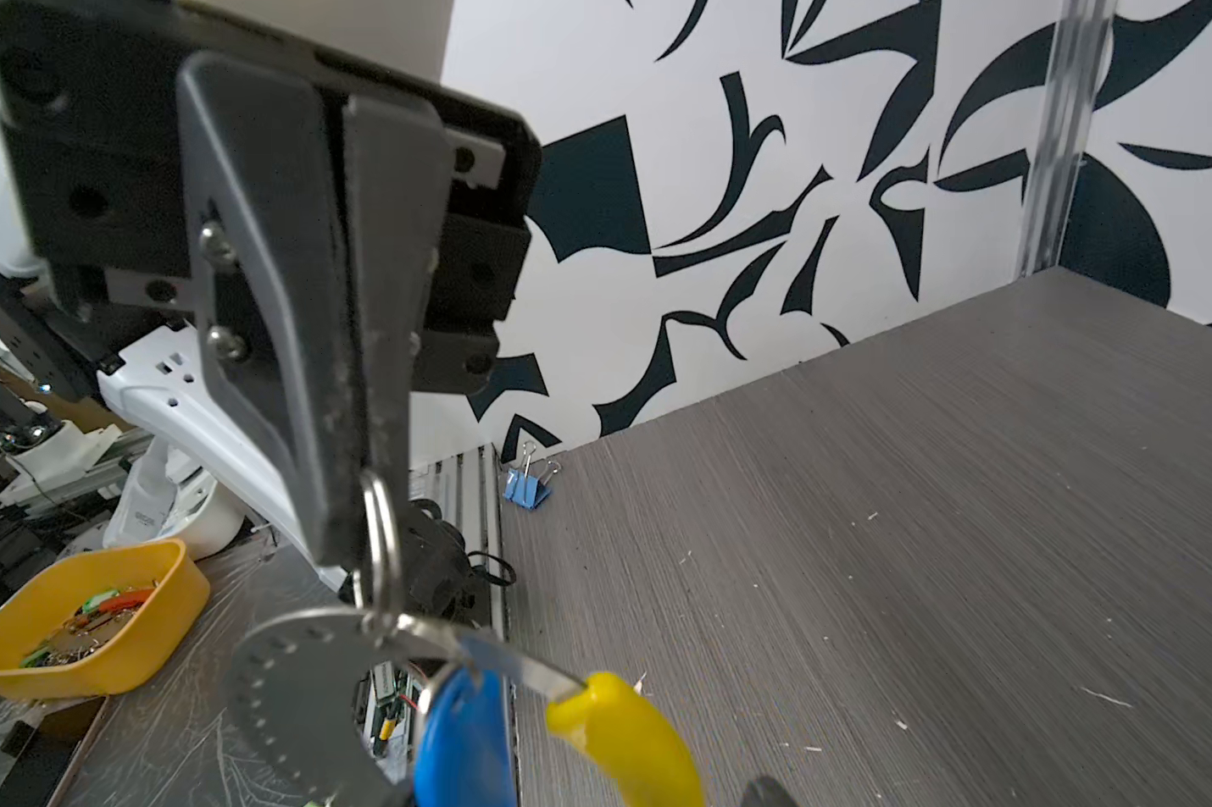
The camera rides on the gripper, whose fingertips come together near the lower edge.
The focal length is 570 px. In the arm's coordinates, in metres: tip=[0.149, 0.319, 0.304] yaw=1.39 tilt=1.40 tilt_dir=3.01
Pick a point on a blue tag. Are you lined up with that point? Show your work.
Blue tag: at (464, 754)
Spot straight below the gripper: below the image
Gap right in the image: about -0.014 m
Gap up in the image: about 0.002 m
Image right, in the arm's axes = (cos(yaw), sin(yaw)) = (cos(1.39), sin(1.39)) = (0.180, 0.984)
Image up, in the arm's axes = (-sin(yaw), cos(yaw)) = (-0.984, 0.180)
Move = gap right * image right + gap up * image up = -0.014 * (0.180, 0.984) + 0.002 * (-0.984, 0.180) = (-0.004, -0.013) m
New position = tip + move = (0.149, 0.319) + (-0.004, -0.013) = (0.145, 0.306) m
Distance to move = sqrt((-0.004)^2 + (-0.013)^2) = 0.014 m
Lined up (within 0.02 m)? 0.014 < 0.02, so yes
